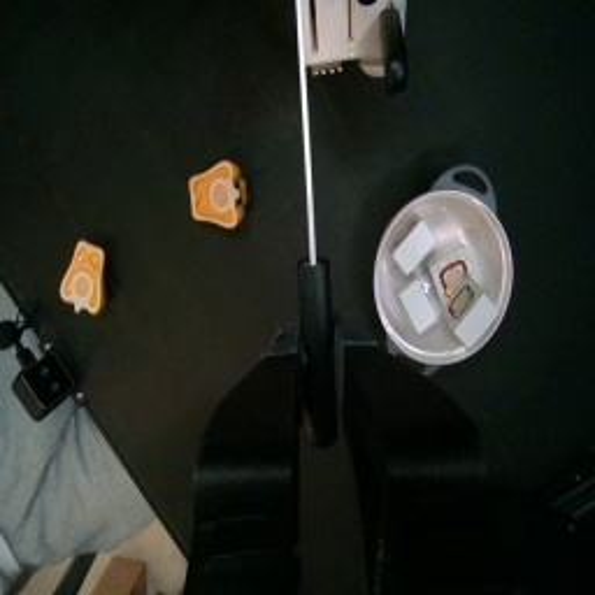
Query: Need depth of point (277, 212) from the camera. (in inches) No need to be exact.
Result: 15 inches.
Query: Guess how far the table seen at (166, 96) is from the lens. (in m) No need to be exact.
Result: I'd say 0.37 metres.
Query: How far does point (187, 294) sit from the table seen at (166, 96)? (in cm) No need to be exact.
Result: Around 16 centimetres, point to point.
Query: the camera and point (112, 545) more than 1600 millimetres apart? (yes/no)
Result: No.
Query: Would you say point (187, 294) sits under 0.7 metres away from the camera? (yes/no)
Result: Yes.
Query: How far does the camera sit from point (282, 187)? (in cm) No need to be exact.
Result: Depth: 37 centimetres.
